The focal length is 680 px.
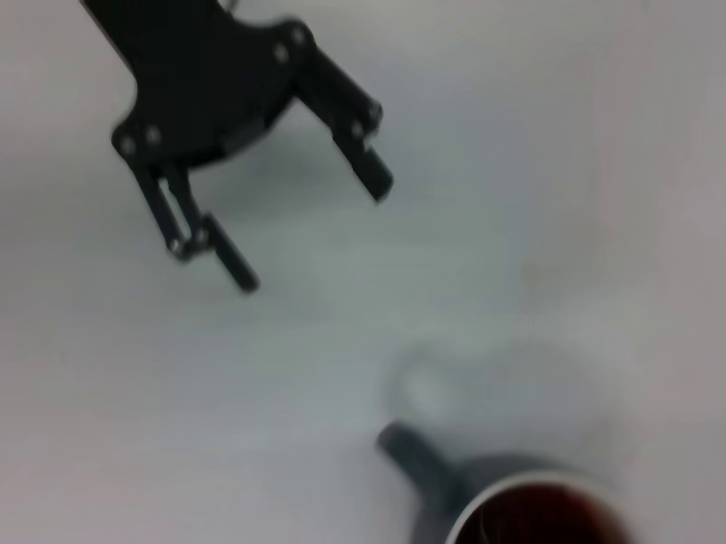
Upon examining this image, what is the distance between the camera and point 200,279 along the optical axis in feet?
1.153

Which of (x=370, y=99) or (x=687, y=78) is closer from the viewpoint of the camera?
(x=370, y=99)

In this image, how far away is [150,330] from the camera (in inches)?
13.55

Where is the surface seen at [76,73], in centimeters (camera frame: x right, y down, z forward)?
(-16.1, -11.0, 38.1)

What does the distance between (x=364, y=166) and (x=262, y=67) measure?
56 mm

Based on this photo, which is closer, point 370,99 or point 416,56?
point 370,99

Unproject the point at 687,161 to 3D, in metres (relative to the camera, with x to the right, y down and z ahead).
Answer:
(0.169, -0.060, 0.369)

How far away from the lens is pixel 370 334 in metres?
0.345

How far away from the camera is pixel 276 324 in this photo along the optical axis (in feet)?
1.135

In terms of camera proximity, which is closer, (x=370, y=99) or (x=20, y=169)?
(x=370, y=99)

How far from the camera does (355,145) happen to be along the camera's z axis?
0.944 ft

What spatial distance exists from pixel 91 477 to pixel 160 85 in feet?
0.607

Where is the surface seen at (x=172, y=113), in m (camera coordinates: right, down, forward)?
(-0.077, -0.062, 0.269)

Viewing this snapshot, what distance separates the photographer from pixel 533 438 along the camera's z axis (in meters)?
0.333

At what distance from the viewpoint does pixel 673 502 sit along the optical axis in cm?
32.6

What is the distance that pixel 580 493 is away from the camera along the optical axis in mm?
254

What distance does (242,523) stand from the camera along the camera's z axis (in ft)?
1.053

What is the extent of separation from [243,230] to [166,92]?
102 millimetres

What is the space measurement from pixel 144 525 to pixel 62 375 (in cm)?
8.3

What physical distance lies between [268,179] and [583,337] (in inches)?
7.17
